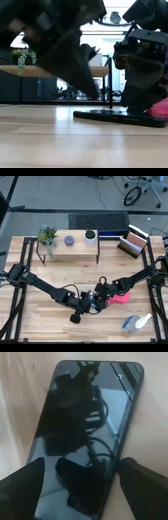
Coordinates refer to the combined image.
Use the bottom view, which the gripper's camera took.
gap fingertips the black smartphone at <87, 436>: 20 mm.
